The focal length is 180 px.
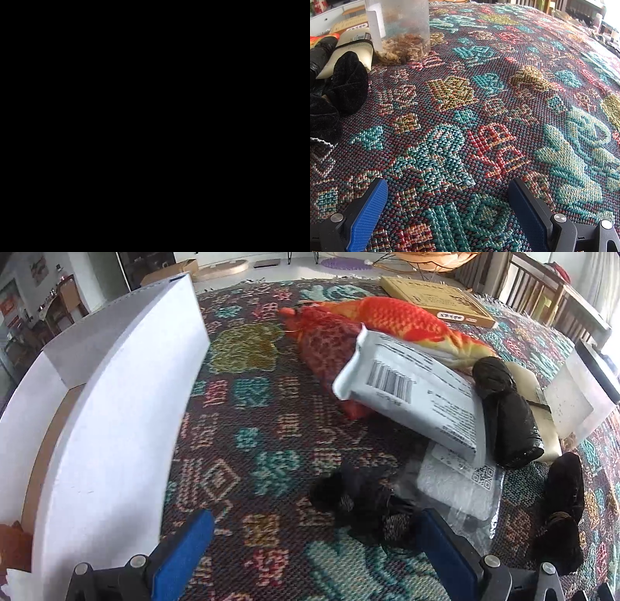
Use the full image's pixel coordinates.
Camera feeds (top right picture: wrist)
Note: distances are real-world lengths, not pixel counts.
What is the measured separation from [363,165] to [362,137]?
0.094 feet

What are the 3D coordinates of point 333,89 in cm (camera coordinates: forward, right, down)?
(13.6, -12.3, -3.6)

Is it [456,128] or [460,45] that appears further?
[460,45]

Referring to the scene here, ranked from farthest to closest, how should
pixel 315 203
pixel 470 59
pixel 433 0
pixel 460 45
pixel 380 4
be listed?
pixel 433 0 > pixel 460 45 > pixel 470 59 > pixel 380 4 > pixel 315 203

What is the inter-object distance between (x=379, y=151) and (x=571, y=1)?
11.813 ft

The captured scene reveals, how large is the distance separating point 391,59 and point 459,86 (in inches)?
4.21

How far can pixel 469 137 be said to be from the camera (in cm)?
14.9

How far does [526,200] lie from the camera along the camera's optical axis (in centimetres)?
8.9

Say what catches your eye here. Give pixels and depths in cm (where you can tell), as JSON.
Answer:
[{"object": "black roll", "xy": [310, 64], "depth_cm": 15.5}, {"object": "black velvet cloth", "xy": [337, 102], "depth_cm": 14.2}, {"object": "clear jar", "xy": [398, 17]}]

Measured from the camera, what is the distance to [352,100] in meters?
0.15

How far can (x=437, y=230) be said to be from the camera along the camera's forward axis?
3.88 inches

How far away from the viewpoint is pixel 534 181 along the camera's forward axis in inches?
4.90

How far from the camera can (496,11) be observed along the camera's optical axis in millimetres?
472

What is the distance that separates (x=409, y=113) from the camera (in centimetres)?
16.3

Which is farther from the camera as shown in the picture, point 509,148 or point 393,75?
point 393,75

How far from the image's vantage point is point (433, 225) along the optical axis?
0.331 feet

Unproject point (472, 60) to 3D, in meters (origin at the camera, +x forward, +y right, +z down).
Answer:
(0.231, 0.011, -0.086)

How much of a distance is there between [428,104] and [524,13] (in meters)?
0.54
